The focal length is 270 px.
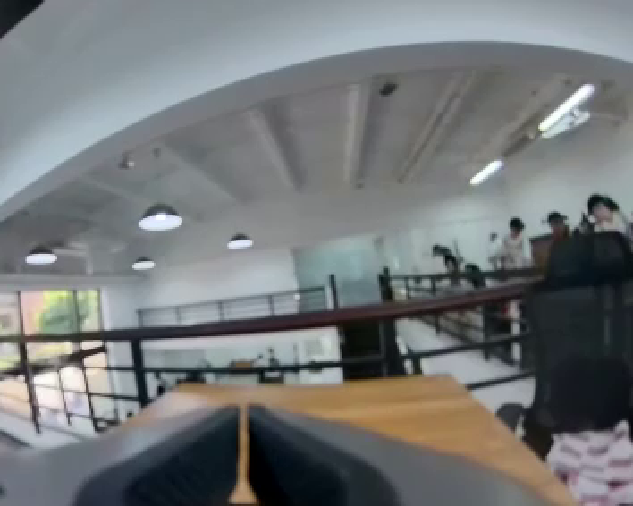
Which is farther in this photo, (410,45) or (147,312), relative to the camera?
(147,312)

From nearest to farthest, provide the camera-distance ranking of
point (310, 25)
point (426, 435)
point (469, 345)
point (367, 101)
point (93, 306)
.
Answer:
1. point (426, 435)
2. point (469, 345)
3. point (310, 25)
4. point (367, 101)
5. point (93, 306)

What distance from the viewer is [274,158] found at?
4.969 m

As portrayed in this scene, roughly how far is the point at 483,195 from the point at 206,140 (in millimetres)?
6376

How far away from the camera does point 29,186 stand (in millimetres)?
1296

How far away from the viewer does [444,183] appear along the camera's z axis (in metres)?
6.610

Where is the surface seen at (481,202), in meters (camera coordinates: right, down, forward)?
(4.078, -1.233, 6.425)

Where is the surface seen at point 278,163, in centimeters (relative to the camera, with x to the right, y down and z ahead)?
(-71.0, -177.1, 518.0)

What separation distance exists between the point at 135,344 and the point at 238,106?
4.739 feet

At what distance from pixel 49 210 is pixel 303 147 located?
5.540m

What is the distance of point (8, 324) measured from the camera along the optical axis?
10.945 ft

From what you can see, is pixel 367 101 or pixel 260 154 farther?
pixel 260 154

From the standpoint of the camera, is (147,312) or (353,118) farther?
(147,312)

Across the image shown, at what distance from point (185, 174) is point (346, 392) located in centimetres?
497.3

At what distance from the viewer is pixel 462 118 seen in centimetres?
428.1

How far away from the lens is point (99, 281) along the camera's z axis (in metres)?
5.107

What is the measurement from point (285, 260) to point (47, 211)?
5.694 meters

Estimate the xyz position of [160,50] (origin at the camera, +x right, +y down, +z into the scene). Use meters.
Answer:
(-0.904, -1.326, 1.304)

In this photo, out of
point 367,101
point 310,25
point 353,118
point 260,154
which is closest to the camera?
point 310,25

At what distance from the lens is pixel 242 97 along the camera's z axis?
1.313 metres

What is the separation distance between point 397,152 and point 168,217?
15.144ft

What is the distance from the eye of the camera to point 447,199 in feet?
21.377

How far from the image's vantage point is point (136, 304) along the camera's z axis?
6.435 meters
